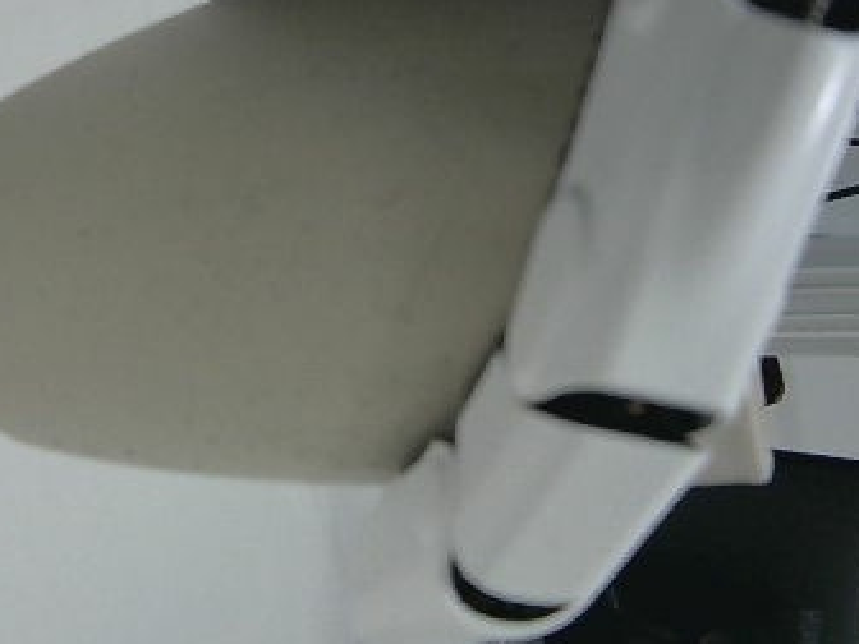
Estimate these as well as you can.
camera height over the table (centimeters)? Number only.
20.1
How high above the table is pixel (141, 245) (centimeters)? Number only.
14.3
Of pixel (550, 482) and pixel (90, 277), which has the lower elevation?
pixel (90, 277)
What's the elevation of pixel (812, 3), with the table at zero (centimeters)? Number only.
20.8
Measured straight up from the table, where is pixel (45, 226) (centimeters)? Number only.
12.9
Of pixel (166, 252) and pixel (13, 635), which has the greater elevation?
pixel (166, 252)
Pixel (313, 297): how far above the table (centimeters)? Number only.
16.4
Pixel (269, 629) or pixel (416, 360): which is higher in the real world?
pixel (416, 360)
